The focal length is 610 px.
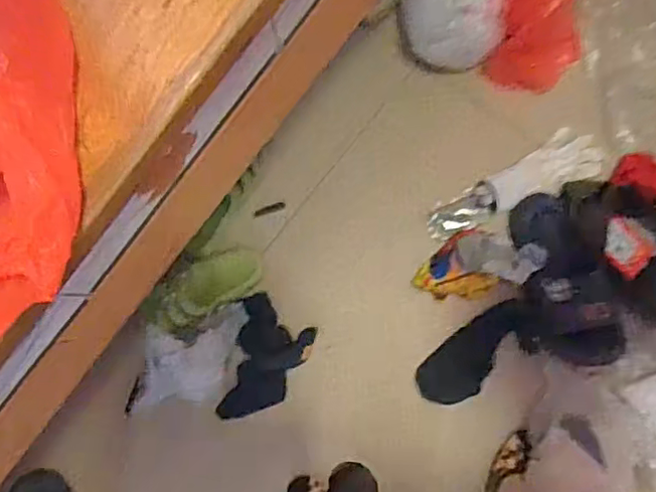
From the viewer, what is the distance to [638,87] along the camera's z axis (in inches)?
42.30

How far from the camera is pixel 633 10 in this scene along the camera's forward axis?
1.058 m

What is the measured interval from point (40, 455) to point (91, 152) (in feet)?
2.754

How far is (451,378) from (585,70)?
22.64 inches

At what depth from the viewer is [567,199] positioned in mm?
1040

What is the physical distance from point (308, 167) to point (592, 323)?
0.542 metres

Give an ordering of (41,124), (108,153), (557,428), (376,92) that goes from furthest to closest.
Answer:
1. (376,92)
2. (557,428)
3. (108,153)
4. (41,124)

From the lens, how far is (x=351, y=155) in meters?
1.118

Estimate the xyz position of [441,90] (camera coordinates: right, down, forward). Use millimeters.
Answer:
(197, -275, 1097)

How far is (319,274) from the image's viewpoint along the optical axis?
42.04 inches

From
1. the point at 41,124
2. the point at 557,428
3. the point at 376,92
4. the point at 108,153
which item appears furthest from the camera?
the point at 376,92

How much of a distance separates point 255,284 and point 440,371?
35.2cm

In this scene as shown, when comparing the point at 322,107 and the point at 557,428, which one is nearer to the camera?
the point at 557,428

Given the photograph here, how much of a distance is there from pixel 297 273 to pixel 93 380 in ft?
1.313

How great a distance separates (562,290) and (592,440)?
0.772ft

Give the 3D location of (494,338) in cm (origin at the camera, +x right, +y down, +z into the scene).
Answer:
(27.7, 15.6, 104.4)

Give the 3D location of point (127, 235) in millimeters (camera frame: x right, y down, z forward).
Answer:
(-157, -8, 463)

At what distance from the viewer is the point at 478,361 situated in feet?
3.438

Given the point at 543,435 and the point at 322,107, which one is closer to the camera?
the point at 543,435

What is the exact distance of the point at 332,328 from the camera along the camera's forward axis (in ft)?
3.490

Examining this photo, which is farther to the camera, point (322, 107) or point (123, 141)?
point (322, 107)

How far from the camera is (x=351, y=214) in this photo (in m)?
1.104

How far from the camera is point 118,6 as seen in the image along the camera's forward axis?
1.223ft
